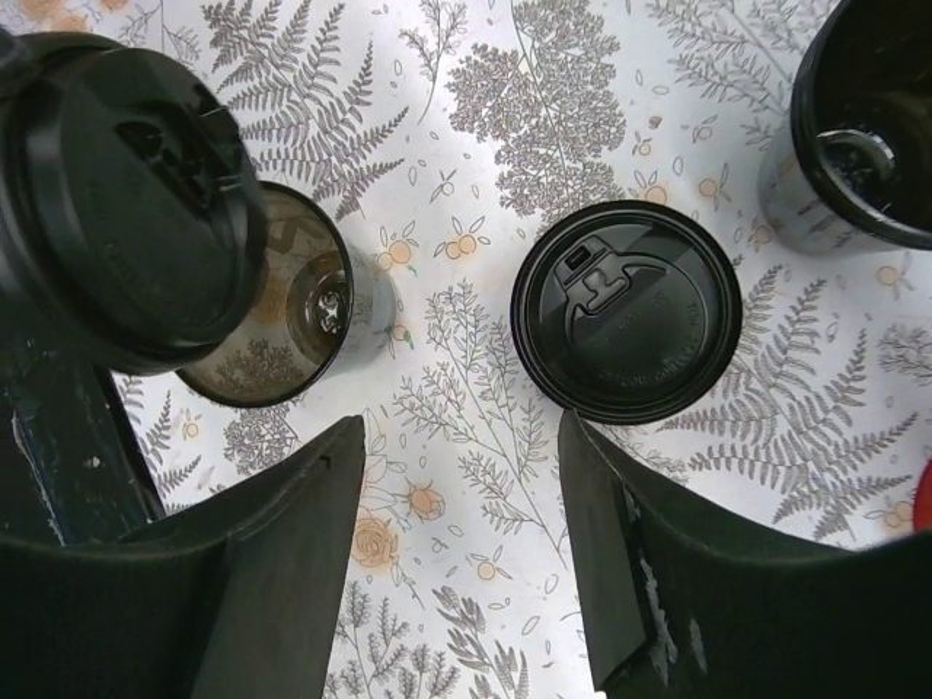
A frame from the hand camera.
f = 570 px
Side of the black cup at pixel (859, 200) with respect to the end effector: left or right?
right

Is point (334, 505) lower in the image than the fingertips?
yes

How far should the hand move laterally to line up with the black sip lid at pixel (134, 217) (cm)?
left 7.9 centimeters

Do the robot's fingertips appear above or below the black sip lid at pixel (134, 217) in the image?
below

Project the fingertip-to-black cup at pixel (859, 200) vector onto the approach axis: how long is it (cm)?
around 6.0 centimeters

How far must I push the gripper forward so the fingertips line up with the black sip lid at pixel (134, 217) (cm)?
around 3.3 centimeters

